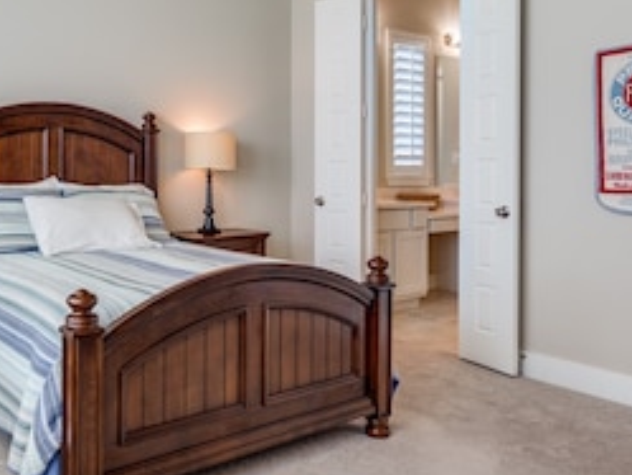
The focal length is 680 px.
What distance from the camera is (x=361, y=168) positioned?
4.86 metres

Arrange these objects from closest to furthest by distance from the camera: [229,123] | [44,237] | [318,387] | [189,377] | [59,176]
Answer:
[189,377]
[318,387]
[44,237]
[59,176]
[229,123]

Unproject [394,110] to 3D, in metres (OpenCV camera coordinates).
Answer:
(0.66, -1.17, 6.18)

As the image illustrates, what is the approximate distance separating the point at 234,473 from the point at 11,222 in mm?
1830

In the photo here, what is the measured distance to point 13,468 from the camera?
7.39 ft

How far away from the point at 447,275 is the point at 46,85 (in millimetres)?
4309

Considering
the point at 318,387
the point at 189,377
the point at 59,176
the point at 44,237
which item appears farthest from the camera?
the point at 59,176

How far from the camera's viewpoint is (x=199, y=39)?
4.84 metres

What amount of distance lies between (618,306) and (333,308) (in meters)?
1.64

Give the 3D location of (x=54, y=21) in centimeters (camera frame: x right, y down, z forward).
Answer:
(-169, -139, 404)

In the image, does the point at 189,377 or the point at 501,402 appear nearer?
the point at 189,377

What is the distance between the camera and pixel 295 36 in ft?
17.8

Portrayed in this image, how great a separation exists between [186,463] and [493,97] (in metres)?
2.71

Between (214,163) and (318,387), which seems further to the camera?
(214,163)

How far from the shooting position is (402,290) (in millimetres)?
5716

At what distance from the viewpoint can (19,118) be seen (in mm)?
3880

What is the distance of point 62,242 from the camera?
3447 millimetres

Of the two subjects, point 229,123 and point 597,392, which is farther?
point 229,123

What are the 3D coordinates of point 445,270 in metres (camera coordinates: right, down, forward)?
(1.18, 0.28, 6.92)

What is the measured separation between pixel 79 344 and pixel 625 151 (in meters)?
2.84

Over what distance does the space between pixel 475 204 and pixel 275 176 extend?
1.83m

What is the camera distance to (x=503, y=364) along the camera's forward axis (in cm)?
413

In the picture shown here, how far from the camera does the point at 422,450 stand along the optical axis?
299 centimetres
